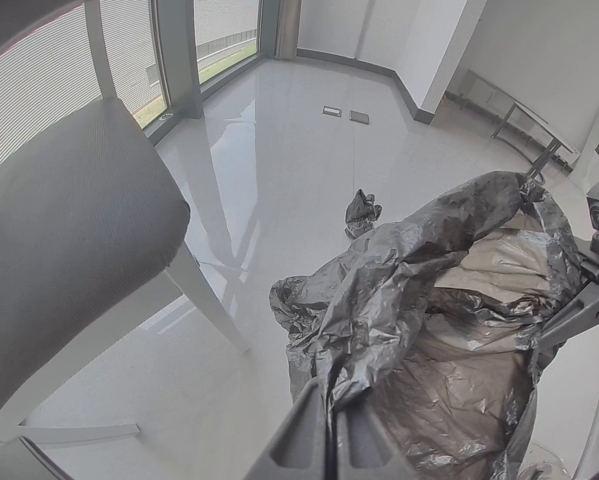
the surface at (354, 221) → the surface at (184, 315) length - 0.507 metres.
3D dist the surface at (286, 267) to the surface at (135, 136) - 0.485 metres.
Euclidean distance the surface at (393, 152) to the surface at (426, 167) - 0.189 metres.
